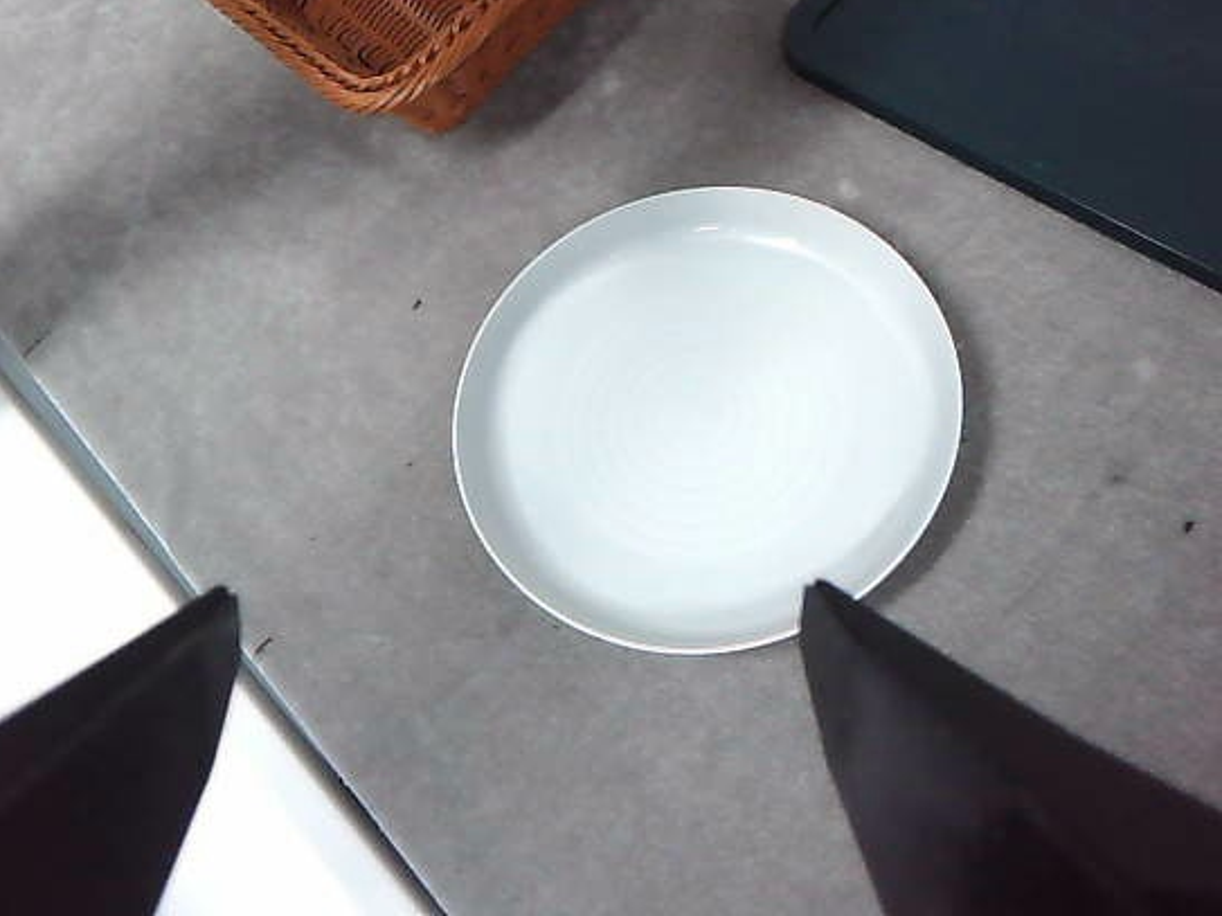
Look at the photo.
Query: Looking at the plate at (710, 417), how wide is it?
Result: 0.186 m
Query: Range to the plate at (710, 417)?
Result: 0.384 m
